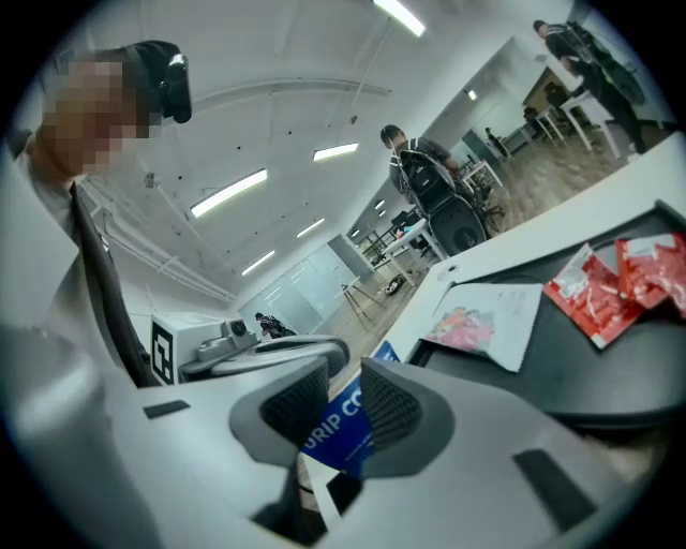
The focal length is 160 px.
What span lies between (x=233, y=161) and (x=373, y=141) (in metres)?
3.264

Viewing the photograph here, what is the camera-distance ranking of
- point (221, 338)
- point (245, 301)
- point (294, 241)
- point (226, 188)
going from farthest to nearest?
point (294, 241), point (245, 301), point (226, 188), point (221, 338)

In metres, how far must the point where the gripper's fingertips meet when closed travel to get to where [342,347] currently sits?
0.011

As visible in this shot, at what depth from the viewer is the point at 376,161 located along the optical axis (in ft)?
12.222

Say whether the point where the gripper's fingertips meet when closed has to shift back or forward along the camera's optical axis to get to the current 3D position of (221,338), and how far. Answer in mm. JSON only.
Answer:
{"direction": "forward", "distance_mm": 28}

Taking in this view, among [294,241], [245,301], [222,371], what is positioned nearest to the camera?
[222,371]

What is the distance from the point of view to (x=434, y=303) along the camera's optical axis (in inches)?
12.97

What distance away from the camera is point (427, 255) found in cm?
299.3

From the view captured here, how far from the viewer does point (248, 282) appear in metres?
4.855

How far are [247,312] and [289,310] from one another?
1.378 m

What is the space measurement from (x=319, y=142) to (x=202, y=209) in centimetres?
287.7

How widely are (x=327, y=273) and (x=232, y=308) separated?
3329mm

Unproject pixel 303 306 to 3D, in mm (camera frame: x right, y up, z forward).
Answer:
(-1316, -897, 5088)

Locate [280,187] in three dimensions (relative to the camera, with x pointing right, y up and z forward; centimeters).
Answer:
(-155.3, 220.1, 345.4)

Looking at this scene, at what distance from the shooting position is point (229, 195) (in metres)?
1.830

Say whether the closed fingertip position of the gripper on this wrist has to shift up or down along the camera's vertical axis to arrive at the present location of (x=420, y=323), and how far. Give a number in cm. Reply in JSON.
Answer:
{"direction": "down", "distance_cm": 4.0}

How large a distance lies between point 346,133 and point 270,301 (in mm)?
5190

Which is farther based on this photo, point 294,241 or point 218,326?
point 294,241

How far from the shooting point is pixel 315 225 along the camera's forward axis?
5751 millimetres

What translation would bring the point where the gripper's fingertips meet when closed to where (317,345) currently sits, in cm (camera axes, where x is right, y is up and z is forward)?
(-1.3, 0.3, 0.6)

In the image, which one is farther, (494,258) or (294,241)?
(294,241)

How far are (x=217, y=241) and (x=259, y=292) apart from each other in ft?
6.986

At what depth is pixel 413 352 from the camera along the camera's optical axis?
0.456 feet

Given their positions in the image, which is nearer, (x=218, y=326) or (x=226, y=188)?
(x=218, y=326)

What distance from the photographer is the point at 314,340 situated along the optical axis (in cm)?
13.2

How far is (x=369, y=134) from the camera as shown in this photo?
3.255m

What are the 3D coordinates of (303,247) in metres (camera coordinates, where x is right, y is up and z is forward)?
(-1.445, 1.102, 5.572)
